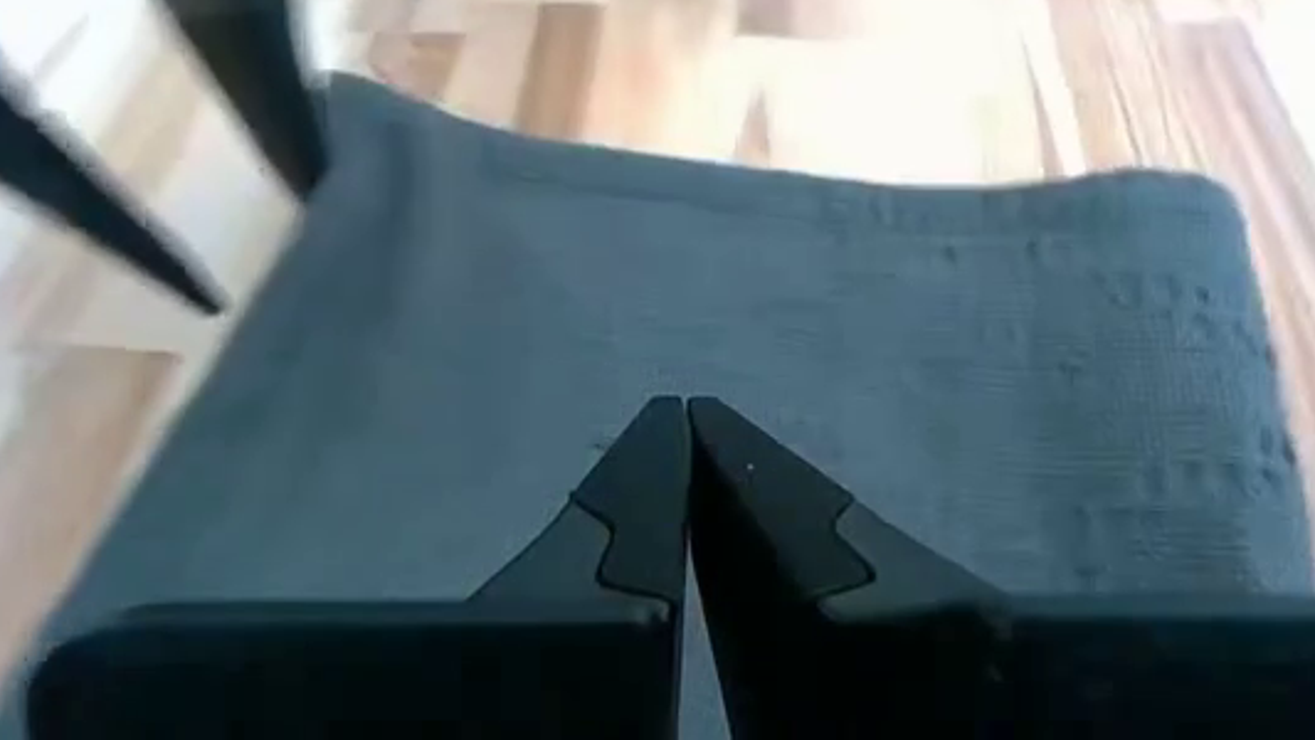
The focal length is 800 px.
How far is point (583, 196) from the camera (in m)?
0.220
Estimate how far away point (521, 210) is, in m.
0.218
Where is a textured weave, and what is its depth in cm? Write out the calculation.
Pixel: (990, 344)
Edge pixels: (222, 357), (1262, 317)
Size in the image = √((1262 - 222)² + (357 - 317)²) = 1041 px
Physical size ≈ 25.0 cm
Depth = focal length × physical size / size in the image = 800 × 25.0 / 1041 = 19.2 cm
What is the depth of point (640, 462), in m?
0.081
